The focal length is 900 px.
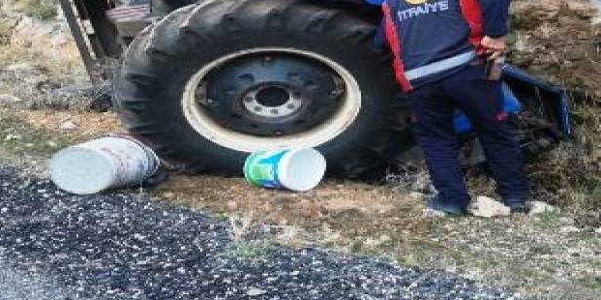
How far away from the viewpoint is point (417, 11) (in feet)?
14.1

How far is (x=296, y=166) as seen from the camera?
472 centimetres

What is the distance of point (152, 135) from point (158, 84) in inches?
11.6

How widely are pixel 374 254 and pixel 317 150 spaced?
108 centimetres

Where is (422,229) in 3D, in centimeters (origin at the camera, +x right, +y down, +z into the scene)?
(56, 37, 416)

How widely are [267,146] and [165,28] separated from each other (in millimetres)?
843

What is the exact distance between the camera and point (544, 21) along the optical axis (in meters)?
5.70

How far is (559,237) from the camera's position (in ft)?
13.2

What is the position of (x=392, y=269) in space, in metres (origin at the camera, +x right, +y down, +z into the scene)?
(0.38, 0.49, 3.69)

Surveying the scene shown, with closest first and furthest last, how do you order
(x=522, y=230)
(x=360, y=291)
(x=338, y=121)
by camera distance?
(x=360, y=291)
(x=522, y=230)
(x=338, y=121)

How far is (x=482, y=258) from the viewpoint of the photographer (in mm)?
3803

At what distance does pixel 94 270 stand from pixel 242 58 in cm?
148

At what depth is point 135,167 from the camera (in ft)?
15.6

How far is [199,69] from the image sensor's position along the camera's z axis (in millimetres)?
4799

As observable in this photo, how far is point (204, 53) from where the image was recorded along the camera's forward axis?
4.74m

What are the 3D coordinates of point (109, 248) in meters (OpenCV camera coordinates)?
(-0.82, 0.42, 4.09)

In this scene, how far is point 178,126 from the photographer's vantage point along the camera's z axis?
4927mm

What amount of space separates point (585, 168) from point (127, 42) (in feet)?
9.54

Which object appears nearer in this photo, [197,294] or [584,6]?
[197,294]

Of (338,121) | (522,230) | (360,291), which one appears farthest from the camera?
(338,121)

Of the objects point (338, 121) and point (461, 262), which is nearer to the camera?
point (461, 262)

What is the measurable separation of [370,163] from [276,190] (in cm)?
53

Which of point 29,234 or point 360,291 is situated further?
point 29,234
